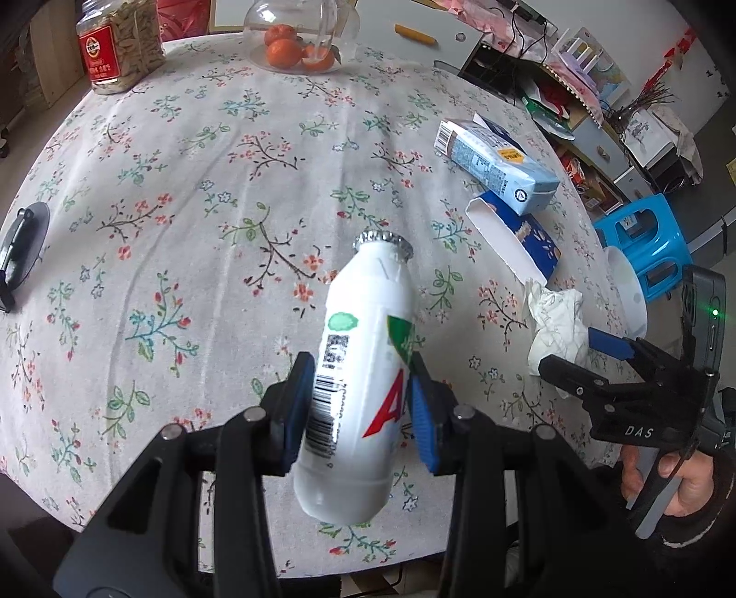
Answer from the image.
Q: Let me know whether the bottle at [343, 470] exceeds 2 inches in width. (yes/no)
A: No.
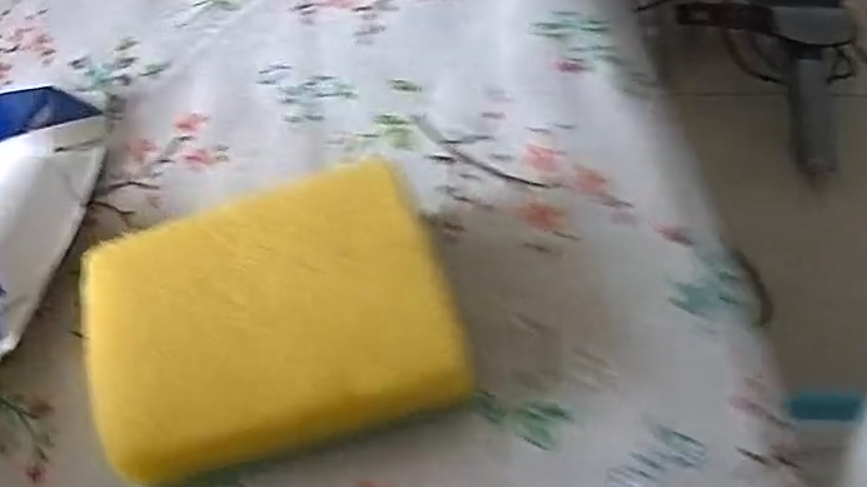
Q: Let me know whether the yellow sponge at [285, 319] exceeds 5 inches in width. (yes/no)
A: No.
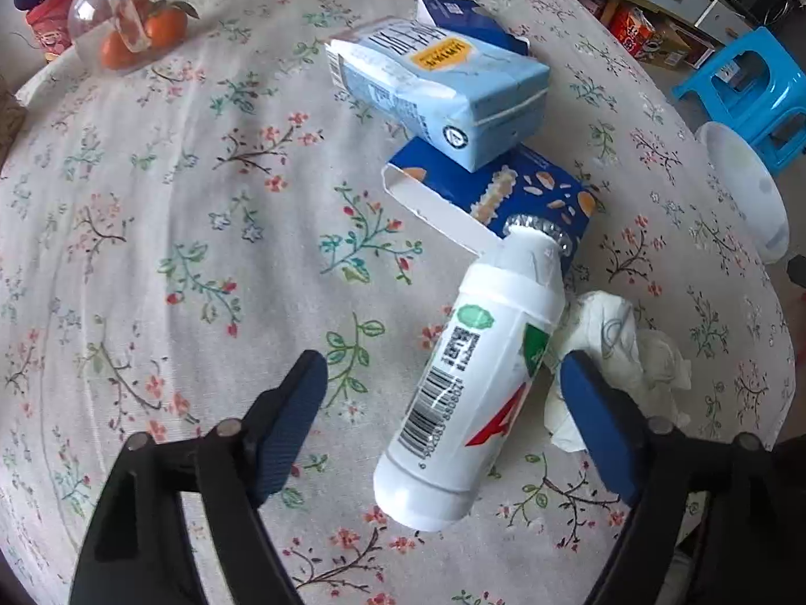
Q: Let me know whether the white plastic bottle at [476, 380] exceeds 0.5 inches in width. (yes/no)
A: Yes.
